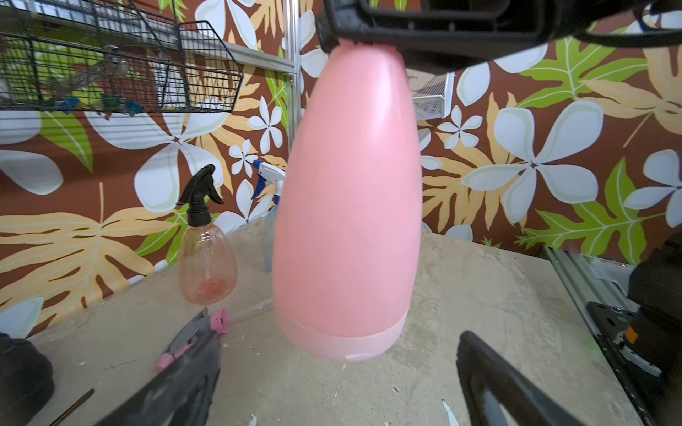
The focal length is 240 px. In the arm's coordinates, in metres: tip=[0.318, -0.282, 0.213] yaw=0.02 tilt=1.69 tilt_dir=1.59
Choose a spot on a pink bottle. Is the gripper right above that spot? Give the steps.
Pink bottle: pixel (346, 221)
Spot straight below the gripper: below the image
Offset right in the image: about 0.004 m
Offset up in the image: about 0.026 m
Image right, in the arm's axes = (cos(yaw), sin(yaw)) = (cos(0.02), sin(0.02)) = (1.000, 0.020)
Image up, in the arm's axes = (-sin(yaw), cos(yaw)) = (-0.020, 1.000)
Move = offset right * image right + offset up * image up = 0.004 * (1.000, 0.020) + 0.026 * (-0.020, 1.000) = (0.003, 0.026) m
New position = tip + move = (0.318, -0.282) + (0.003, 0.026) = (0.321, -0.256) m
Distance to move = sqrt(0.003^2 + 0.026^2) = 0.026 m
Lined up (within 0.02 m)? 0.026 >= 0.02, so no
